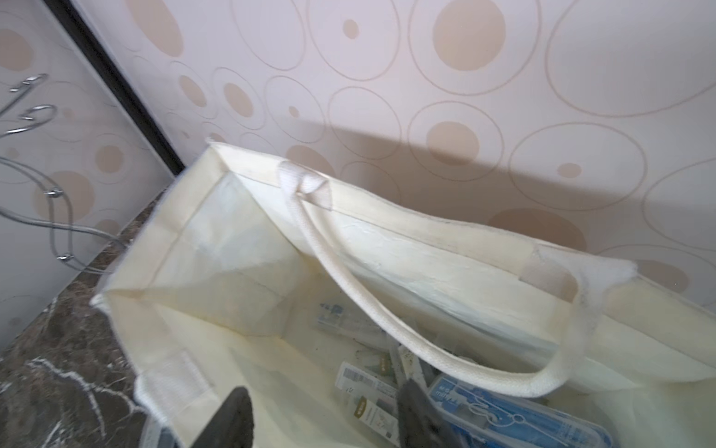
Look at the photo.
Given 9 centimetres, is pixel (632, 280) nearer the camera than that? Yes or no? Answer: No
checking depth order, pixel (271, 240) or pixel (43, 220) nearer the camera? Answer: Pixel (271, 240)
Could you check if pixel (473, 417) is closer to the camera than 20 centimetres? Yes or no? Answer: No
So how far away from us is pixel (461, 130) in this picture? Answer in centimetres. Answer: 34.0 centimetres
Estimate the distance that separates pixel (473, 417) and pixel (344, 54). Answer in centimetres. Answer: 36.6 centimetres
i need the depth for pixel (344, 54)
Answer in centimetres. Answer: 33.5 centimetres
